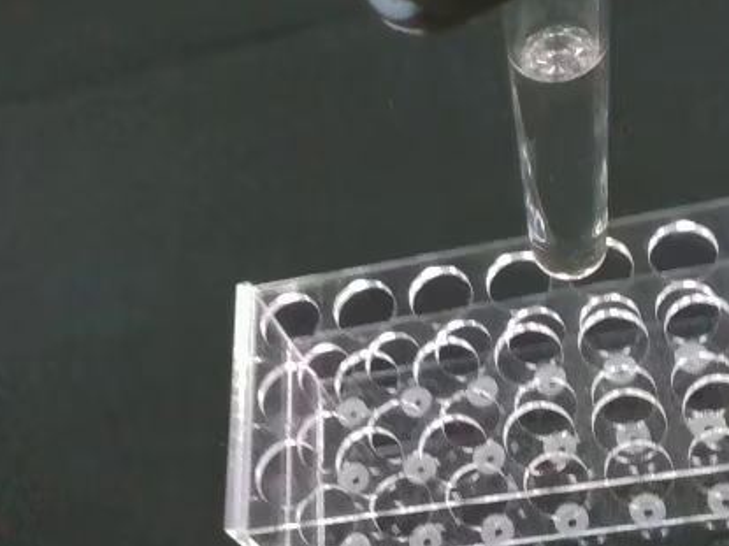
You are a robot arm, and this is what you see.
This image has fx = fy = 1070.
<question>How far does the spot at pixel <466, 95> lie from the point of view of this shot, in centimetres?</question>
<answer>45.5</answer>
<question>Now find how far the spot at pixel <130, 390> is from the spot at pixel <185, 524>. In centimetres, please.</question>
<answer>6.2</answer>
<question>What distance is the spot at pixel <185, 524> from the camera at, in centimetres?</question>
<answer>38.4</answer>
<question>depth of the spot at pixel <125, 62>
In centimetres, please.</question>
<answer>52.2</answer>
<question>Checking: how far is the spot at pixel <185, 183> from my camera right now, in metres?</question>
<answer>0.470</answer>
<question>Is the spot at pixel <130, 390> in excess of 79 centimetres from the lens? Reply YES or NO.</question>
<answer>NO</answer>
